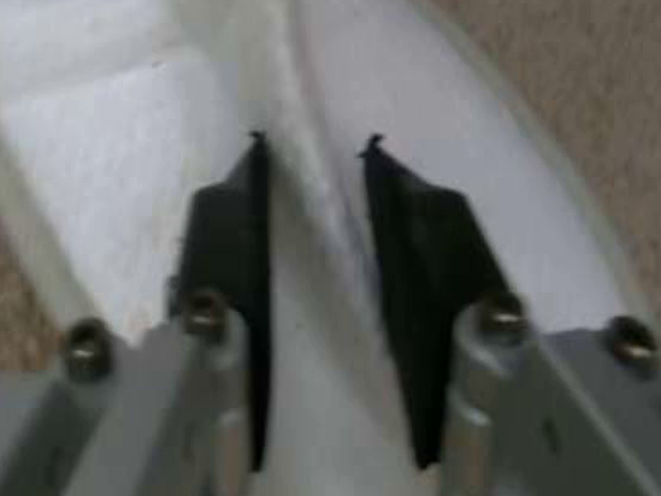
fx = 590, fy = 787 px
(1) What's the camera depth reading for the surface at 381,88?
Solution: 15.7 centimetres
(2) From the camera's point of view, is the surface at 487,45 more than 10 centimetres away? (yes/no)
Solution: yes
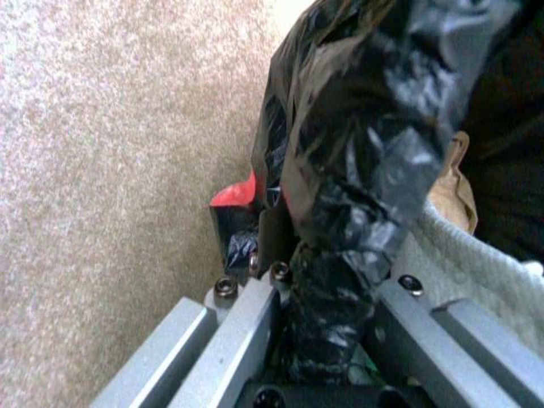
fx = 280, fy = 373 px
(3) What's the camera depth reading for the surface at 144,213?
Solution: 26.4 centimetres
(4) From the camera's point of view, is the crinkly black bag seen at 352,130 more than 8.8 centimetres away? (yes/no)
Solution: no
